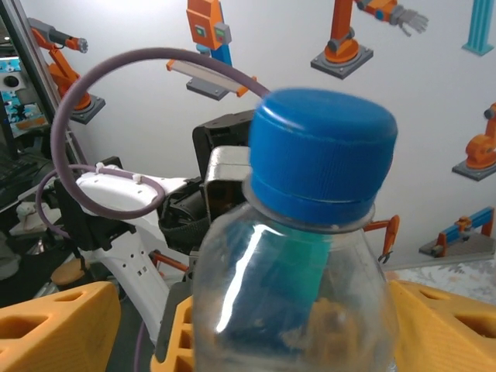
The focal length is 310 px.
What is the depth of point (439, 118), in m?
0.660
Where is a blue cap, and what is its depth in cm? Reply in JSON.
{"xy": [321, 152], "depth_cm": 5.7}
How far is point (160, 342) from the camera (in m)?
0.133
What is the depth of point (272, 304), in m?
0.071
